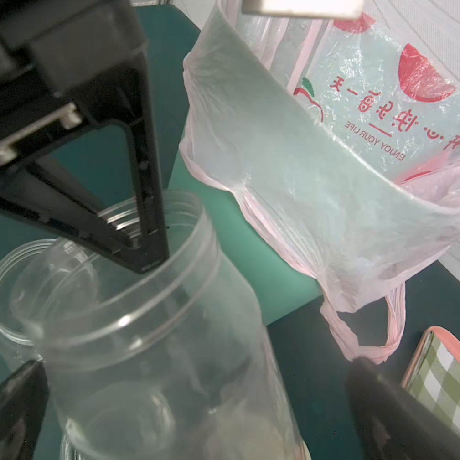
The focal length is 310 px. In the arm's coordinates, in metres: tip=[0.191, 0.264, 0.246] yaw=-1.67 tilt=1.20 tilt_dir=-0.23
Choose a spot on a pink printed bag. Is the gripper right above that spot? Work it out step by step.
Pink printed bag: at (364, 163)
Where the gripper would land: (110, 446)
Offset right in the image ≈ 0.073 m
Offset up in the image ≈ 0.086 m
Image right, in the arm's axes = (cos(yaw), sin(yaw)) = (cos(-1.67), sin(-1.67)) = (-0.099, -0.995)
Image up, in the arm's axes = (-sin(yaw), cos(yaw)) = (0.995, -0.099)
Move = offset right × image right + offset up × image up = 0.073 × (-0.099, -0.995) + 0.086 × (0.995, -0.099) = (0.078, -0.081) m
New position = tip + move = (0.191, 0.264) + (0.078, -0.081) = (0.269, 0.183) m
Distance to move = √(0.078² + (-0.081)²) = 0.112 m
Lined up (within 0.02 m)? 0.112 ≥ 0.02, so no
